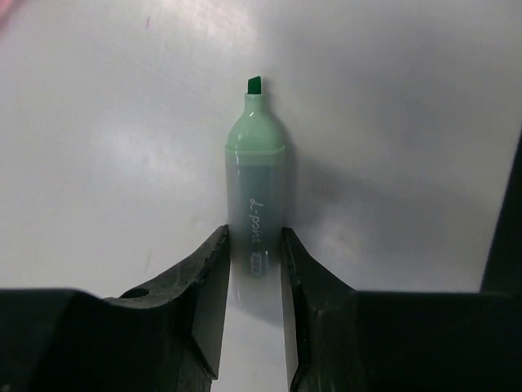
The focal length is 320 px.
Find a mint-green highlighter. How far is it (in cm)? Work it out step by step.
Pixel: (254, 150)
Endpoints: (254, 77), (254, 275)
Apparent size = 275 - 77 = 198 px
Actual size ≈ 8.3 cm
Distance from the camera = focal length × actual size / apparent size = 320 × 8.3 / 198 = 13.4 cm
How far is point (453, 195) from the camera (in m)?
0.14
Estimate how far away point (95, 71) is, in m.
0.13
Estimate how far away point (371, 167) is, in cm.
13.5
